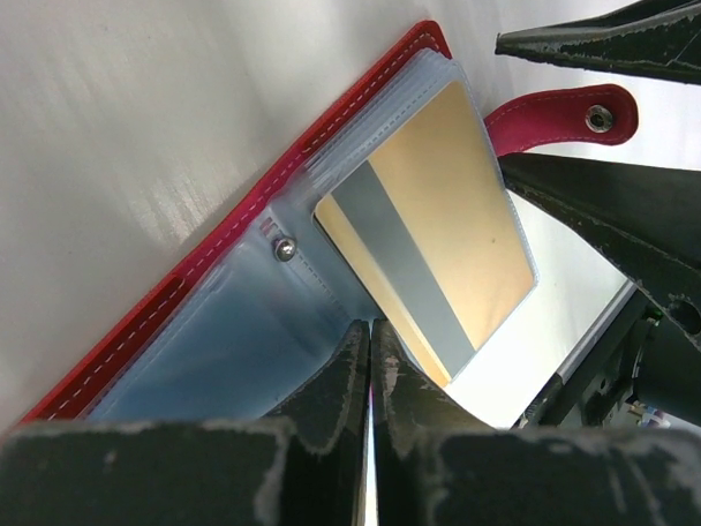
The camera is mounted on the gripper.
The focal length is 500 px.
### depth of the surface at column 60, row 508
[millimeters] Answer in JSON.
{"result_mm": 31}

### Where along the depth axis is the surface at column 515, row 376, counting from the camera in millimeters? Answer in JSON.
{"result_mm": 226}

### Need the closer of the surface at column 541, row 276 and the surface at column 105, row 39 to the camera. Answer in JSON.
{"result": "surface at column 105, row 39"}

